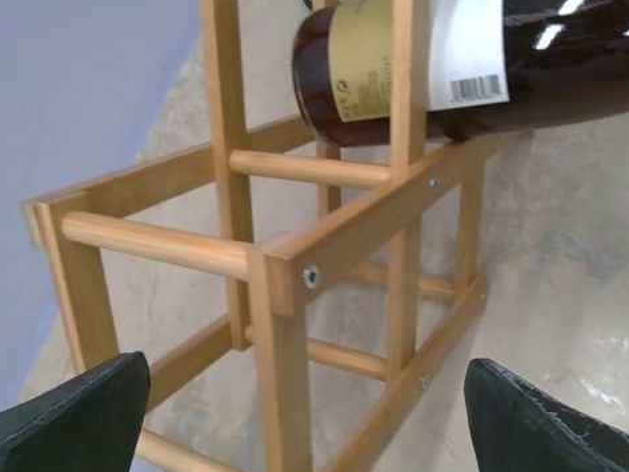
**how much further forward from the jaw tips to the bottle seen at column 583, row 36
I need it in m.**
0.143m.

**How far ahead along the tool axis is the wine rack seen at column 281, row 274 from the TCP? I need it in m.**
0.038m.

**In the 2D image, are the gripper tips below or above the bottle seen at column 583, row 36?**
Below.

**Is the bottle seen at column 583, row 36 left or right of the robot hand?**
Right.

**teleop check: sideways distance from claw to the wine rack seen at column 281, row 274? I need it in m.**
Left: 0.009m.

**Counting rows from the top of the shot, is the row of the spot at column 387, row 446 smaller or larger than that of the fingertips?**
Larger.

